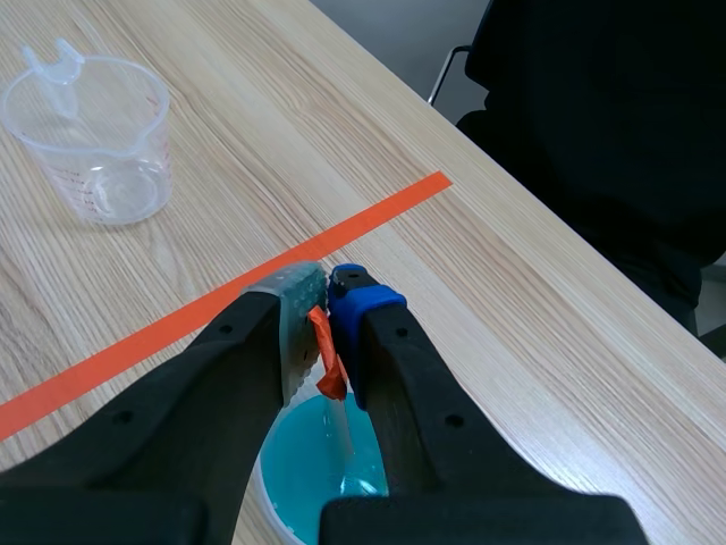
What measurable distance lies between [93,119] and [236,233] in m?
0.134

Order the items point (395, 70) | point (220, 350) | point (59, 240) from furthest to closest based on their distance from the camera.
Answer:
point (395, 70)
point (59, 240)
point (220, 350)

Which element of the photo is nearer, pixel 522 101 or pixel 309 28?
pixel 309 28

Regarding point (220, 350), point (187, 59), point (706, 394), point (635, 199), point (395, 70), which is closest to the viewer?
point (220, 350)

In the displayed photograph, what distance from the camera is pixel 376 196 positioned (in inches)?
15.48

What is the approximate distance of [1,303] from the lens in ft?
0.928

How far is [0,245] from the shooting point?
303mm

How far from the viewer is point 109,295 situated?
0.982ft

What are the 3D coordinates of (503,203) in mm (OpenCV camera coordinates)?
(126, -63, 419)

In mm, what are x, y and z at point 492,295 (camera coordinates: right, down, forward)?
(100, 21, 361)

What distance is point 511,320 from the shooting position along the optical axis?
1.154 feet

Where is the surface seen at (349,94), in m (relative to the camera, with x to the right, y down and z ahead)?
(-0.021, -0.183, 0.461)

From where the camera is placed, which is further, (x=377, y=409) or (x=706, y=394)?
(x=706, y=394)

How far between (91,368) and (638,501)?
366 mm

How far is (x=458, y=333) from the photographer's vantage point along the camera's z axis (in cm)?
33.7

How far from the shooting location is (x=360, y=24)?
0.802 meters

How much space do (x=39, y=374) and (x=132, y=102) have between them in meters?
0.194

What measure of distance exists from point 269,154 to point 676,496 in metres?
0.407

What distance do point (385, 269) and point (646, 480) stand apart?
9.31 inches

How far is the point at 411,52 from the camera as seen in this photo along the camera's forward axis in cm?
84.5

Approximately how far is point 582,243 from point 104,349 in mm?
397

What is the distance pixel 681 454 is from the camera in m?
0.318

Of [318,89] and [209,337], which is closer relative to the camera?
[209,337]
